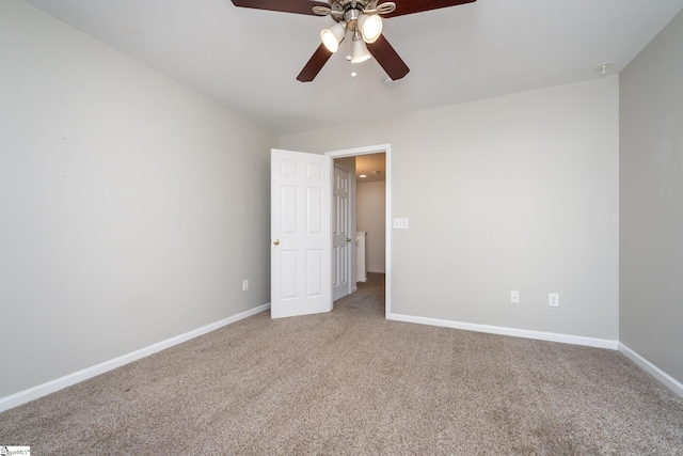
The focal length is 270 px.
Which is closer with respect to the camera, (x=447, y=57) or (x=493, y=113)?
(x=447, y=57)

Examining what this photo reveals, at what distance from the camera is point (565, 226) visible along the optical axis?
8.14 ft

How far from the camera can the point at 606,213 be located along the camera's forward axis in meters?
2.36

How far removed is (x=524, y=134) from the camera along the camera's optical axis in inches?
104

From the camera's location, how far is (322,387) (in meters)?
1.77

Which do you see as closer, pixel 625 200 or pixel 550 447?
pixel 550 447

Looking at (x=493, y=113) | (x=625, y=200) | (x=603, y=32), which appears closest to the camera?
(x=603, y=32)

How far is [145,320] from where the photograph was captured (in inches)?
88.0

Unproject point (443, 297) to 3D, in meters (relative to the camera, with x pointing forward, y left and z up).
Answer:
(2.94, -1.12, -0.76)

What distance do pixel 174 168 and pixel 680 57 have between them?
12.5 feet

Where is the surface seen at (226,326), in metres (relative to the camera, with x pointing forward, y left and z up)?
(2.95, 1.26, -1.08)

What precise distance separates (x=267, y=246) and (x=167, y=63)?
7.34ft

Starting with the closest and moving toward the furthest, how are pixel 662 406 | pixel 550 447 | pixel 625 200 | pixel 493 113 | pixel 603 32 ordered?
pixel 550 447 < pixel 662 406 < pixel 603 32 < pixel 625 200 < pixel 493 113

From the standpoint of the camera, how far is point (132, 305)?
215cm

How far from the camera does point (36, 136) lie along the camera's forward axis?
166cm

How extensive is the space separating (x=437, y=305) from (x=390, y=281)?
575mm

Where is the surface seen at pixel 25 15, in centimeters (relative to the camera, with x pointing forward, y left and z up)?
(162, 191, 128)

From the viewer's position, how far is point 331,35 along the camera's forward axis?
4.60 feet

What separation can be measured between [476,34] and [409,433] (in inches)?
98.9

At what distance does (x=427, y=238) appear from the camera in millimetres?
3027

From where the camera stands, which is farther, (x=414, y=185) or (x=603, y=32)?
(x=414, y=185)

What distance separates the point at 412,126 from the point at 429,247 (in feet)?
4.61

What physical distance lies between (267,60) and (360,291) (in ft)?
11.9
